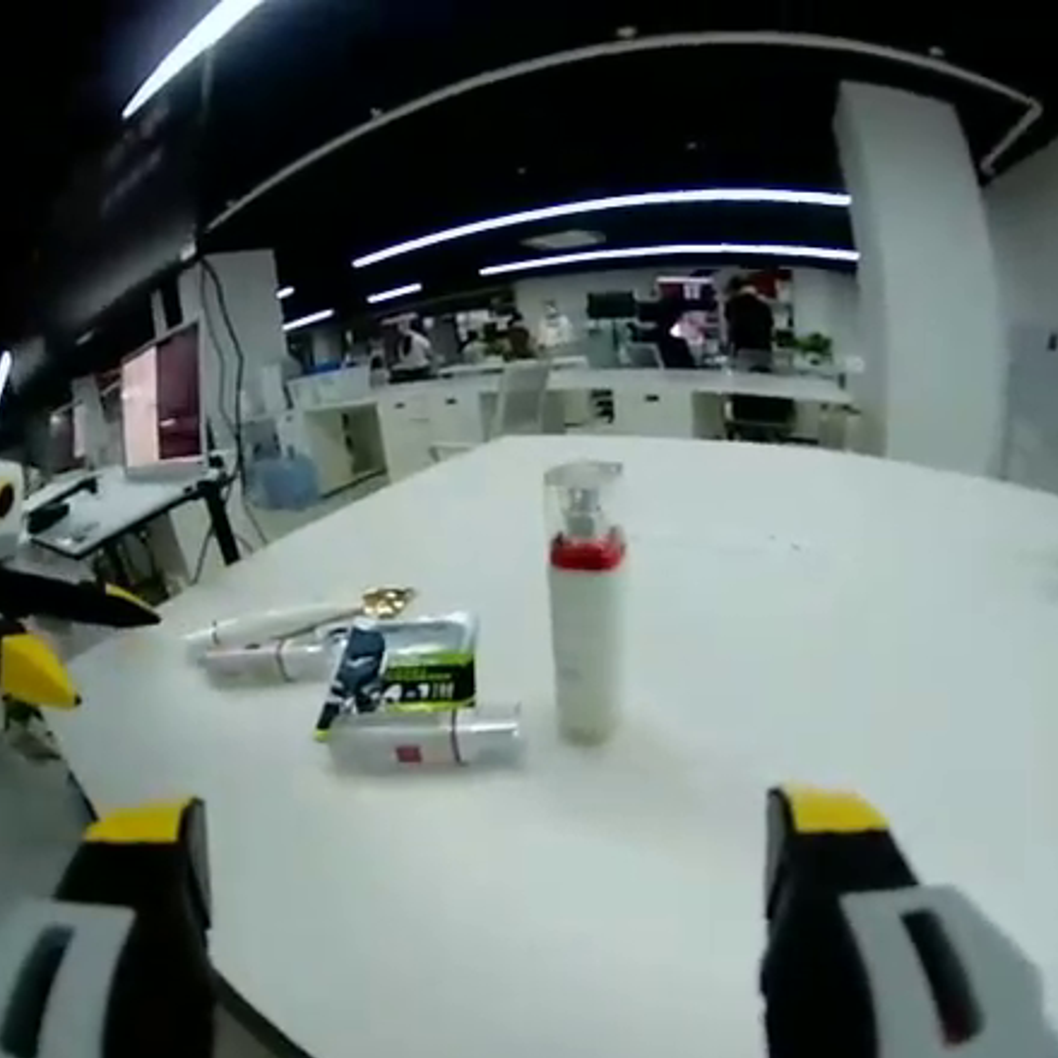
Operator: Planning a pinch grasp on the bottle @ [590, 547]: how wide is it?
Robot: 3.7 cm
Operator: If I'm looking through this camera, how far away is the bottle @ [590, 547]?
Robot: 25.1 cm
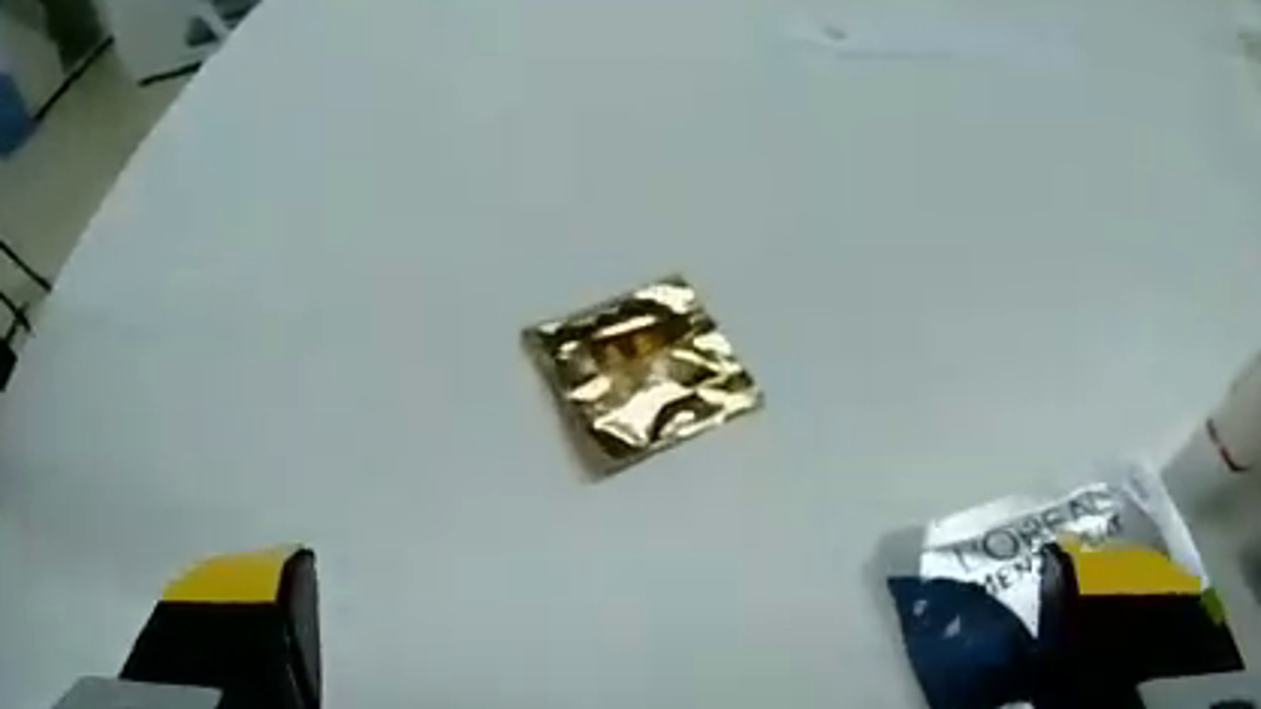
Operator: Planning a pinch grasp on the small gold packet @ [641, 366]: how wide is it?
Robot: 6.1 cm
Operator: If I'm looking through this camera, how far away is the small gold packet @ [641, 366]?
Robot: 21.3 cm
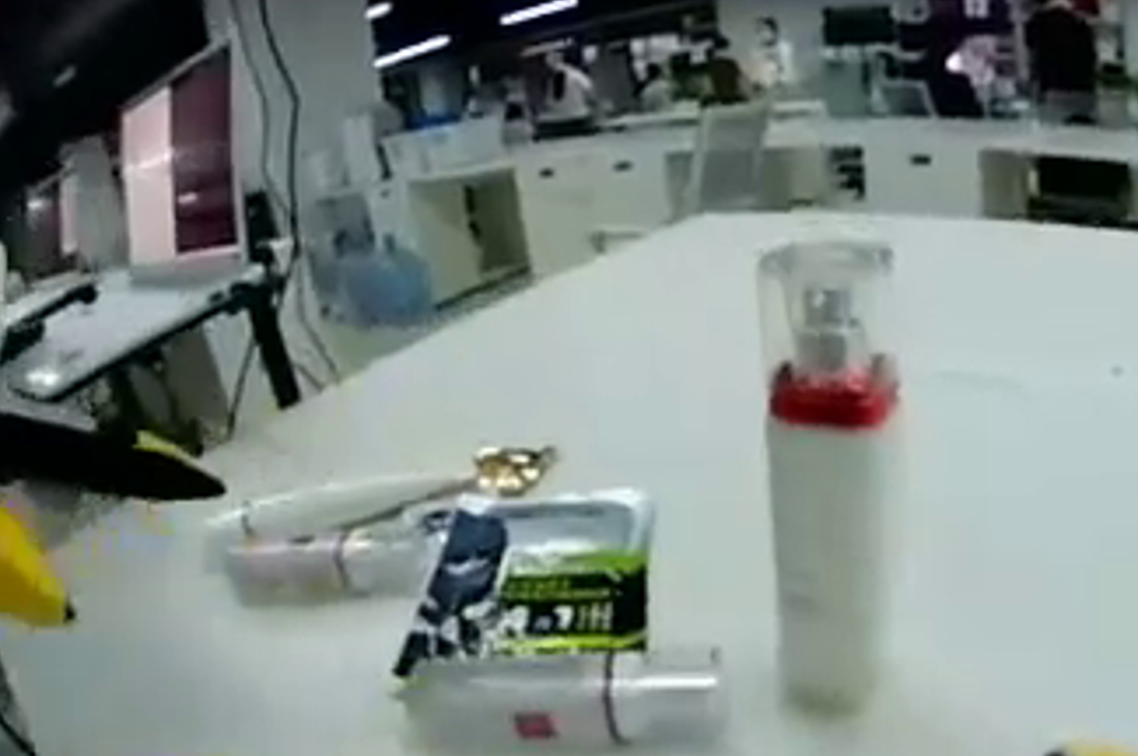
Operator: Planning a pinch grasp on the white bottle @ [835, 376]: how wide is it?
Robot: 3.8 cm
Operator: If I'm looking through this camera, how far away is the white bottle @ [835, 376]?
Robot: 21.1 cm
